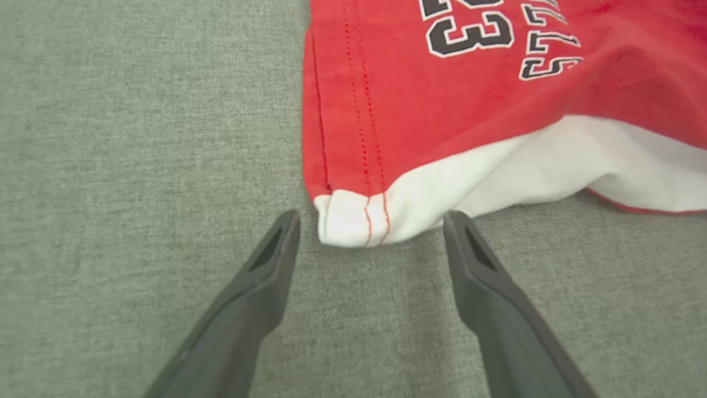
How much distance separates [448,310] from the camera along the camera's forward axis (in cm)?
10.5

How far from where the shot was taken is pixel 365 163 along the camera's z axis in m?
0.111

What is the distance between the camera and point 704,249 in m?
0.129

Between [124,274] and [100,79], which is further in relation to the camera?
[100,79]

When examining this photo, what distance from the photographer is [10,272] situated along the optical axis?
0.094 meters

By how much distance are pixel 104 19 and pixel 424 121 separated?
0.416ft

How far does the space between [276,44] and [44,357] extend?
119mm

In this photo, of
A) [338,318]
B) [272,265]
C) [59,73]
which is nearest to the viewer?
[272,265]

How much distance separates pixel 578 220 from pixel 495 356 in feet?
0.261

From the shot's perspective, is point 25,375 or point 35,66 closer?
point 25,375

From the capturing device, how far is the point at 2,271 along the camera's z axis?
9.4 centimetres

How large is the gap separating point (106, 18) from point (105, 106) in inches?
1.77

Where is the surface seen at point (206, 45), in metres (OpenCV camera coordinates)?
(-0.055, -0.057, 0.134)

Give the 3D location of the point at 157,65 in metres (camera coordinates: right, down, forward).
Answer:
(-0.069, -0.047, 0.127)

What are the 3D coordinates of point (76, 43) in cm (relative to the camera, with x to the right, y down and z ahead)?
(-9.9, -5.6, 12.8)

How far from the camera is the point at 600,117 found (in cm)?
12.0

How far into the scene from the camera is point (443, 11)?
12.8 cm

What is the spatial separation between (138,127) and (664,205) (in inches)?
7.31

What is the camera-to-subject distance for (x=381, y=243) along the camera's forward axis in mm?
106

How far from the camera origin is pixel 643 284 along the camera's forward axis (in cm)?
11.9

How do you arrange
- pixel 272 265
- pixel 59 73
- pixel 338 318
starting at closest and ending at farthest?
pixel 272 265
pixel 338 318
pixel 59 73

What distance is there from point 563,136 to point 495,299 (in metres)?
0.071

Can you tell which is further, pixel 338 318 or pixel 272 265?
pixel 338 318
